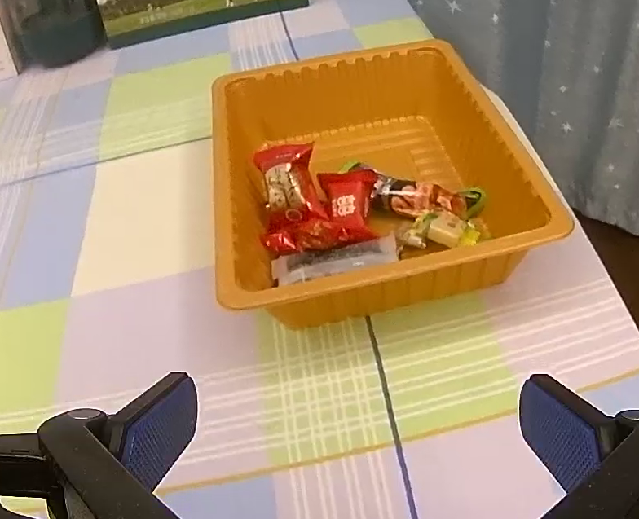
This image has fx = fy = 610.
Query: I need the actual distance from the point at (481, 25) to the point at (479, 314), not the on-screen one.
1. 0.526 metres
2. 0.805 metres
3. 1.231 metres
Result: 2
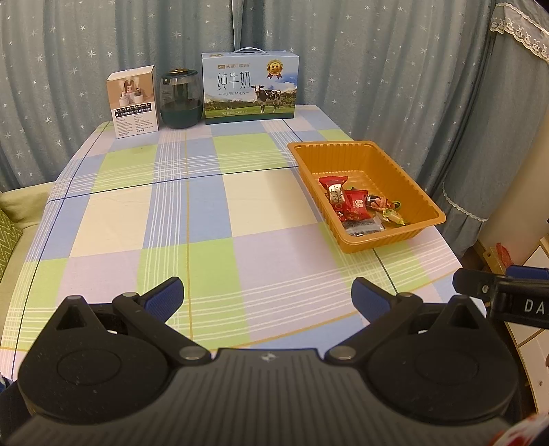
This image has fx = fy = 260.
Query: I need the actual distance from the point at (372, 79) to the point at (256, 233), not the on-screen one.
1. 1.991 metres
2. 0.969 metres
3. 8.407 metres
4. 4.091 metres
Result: 2
